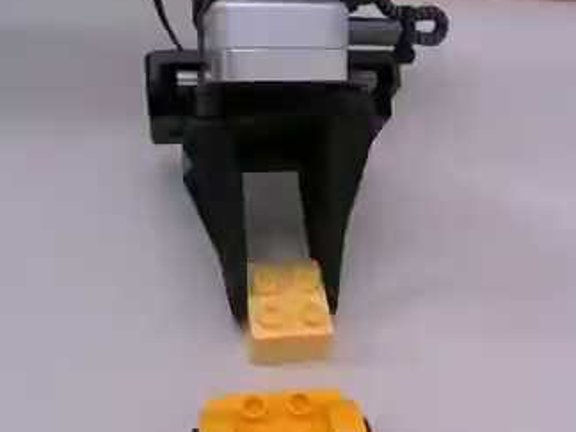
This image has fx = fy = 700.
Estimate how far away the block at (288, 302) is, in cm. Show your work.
Physical span ≈ 4.0 cm
Opposite edges: (286, 265), (292, 361)
Apparent span = √((292 − 286)² + (361 − 265)²) = 96 px
Distance from the camera = focal length × physical span ÷ apparent span = 700 × 4.0 ÷ 96 = 29.2 cm
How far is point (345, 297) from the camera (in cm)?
30.7
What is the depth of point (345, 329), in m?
0.296
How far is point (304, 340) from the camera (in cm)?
27.6
